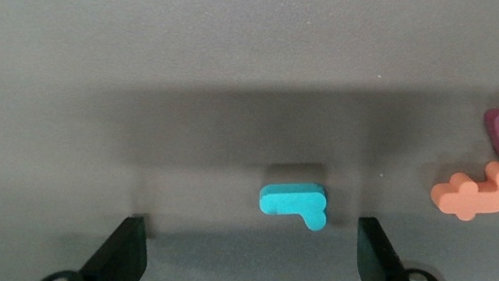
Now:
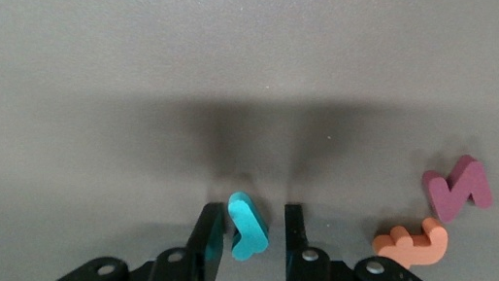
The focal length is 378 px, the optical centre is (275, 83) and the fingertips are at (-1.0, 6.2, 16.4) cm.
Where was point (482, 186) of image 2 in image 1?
out of view
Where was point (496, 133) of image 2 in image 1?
out of view
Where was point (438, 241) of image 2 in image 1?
out of view
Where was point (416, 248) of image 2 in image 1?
[482, 194]
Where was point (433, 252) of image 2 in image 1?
out of view
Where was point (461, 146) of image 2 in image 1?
out of view
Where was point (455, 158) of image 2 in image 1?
out of view
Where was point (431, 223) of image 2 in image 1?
[497, 167]
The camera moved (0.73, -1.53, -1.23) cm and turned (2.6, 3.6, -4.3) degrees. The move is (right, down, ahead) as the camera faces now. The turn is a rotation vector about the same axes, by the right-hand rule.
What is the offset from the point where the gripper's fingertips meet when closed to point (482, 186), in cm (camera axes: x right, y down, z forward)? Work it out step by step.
In image 1: out of view, so can't triangulate
Depth: about 15.9 cm
Right of the camera = (x - centre x) * depth / focal length = (482 - 275) * 15.9 / 378 = 8.7 cm
Down from the camera = (y - centre y) * depth / focal length = (186 - 83) * 15.9 / 378 = 4.3 cm
Offset = (right, down, depth) - fingertips = (8.7, 4.3, 15.9) - (-1.0, 6.2, 16.4) = (9.7, -1.9, -0.5) cm
Between the fingers? no
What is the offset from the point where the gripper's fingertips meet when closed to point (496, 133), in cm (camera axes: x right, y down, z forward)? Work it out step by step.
In image 1: out of view, so can't triangulate
Depth: about 16.3 cm
Right of the camera = (x - centre x) * depth / focal length = (496 - 275) * 16.3 / 378 = 9.5 cm
Down from the camera = (y - centre y) * depth / focal length = (133 - 83) * 16.3 / 378 = 2.2 cm
Offset = (right, down, depth) - fingertips = (9.5, 2.2, 16.3) - (-1.0, 6.2, 16.4) = (10.5, -4.0, -0.1) cm
Between the fingers? no
